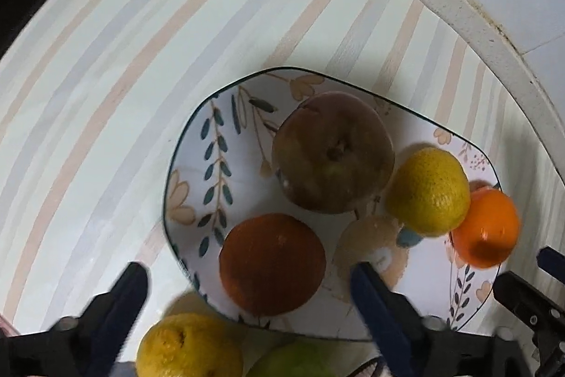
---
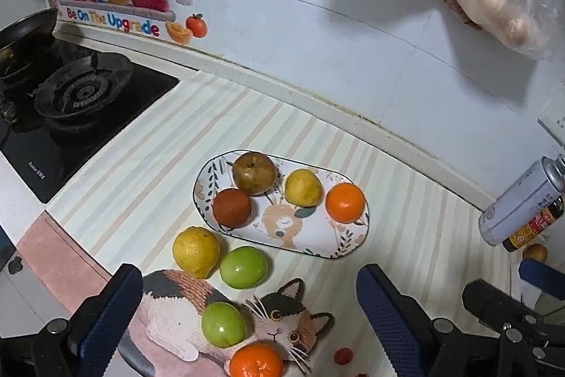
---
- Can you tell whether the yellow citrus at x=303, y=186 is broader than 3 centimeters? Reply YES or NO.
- YES
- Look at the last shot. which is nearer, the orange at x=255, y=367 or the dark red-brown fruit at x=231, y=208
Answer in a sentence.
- The orange sits closer.
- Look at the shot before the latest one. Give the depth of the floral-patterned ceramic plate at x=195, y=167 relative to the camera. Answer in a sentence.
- The floral-patterned ceramic plate at x=195, y=167 sits about 16.0 centimeters away.
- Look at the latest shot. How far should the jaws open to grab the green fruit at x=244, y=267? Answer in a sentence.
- I'd estimate 6.6 centimeters.
